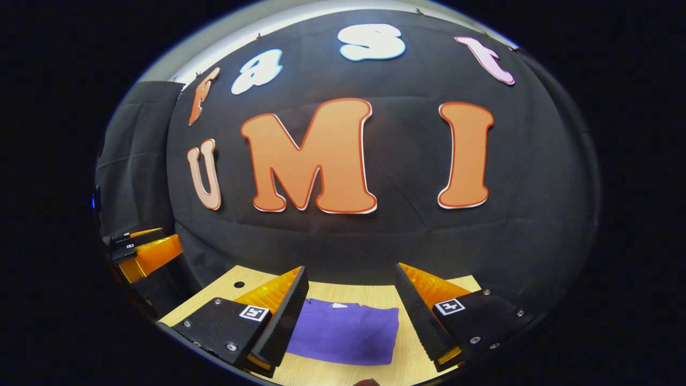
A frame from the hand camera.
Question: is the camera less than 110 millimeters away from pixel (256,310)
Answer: yes

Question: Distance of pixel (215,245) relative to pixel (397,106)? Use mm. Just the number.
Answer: 954

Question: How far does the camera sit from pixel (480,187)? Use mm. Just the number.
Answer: 340

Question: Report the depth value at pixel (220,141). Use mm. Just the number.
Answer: 432

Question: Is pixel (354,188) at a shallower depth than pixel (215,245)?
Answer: yes

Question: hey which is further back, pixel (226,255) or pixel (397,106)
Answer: pixel (226,255)

